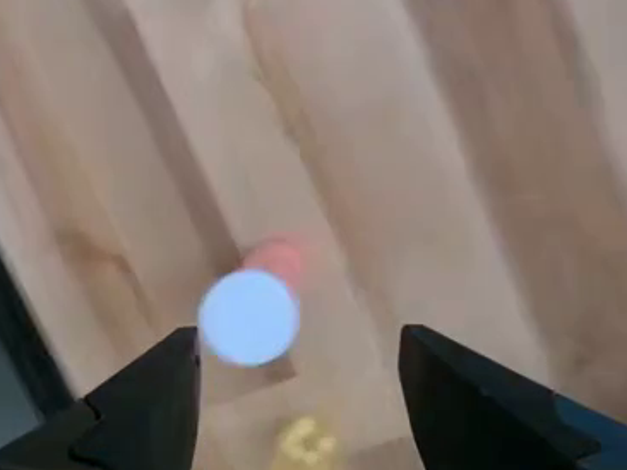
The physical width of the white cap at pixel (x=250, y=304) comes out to 2.8 cm.
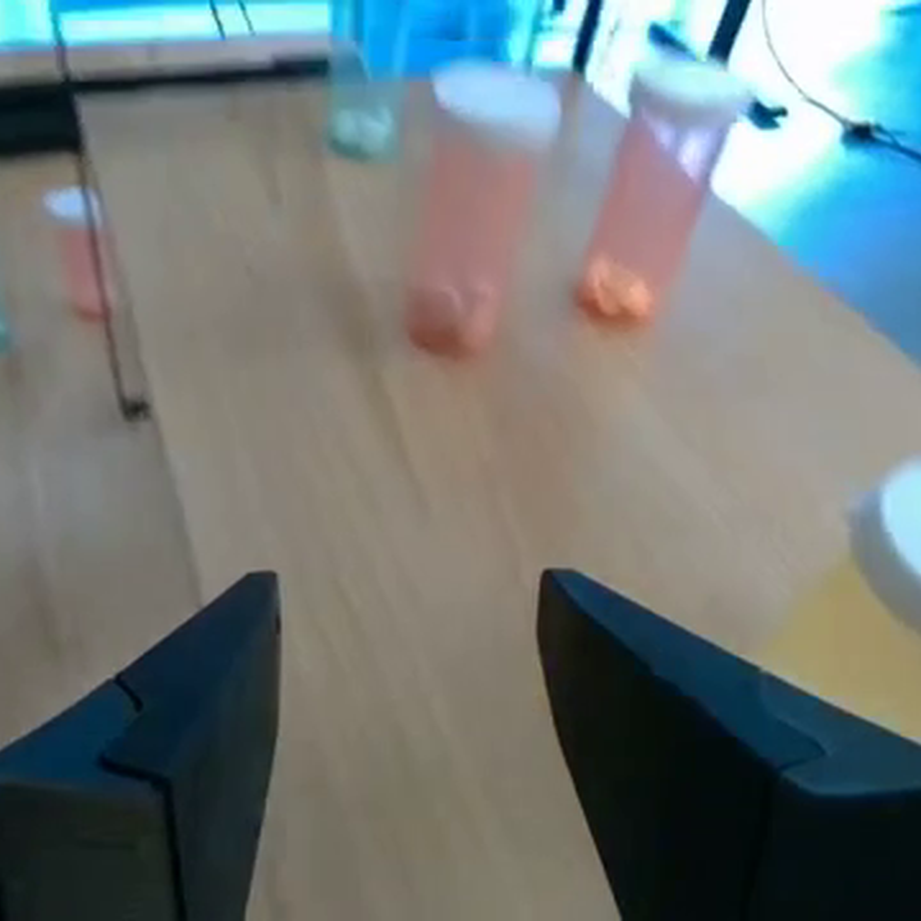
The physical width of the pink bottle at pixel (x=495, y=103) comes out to 2.3 cm.
